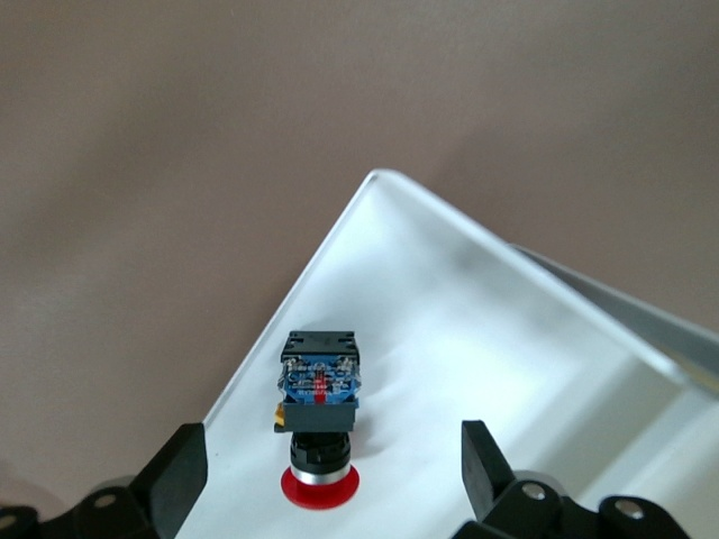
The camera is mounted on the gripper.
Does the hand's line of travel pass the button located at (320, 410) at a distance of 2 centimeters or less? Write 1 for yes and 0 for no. 1
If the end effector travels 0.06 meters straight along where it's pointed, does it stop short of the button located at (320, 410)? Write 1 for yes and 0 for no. 0
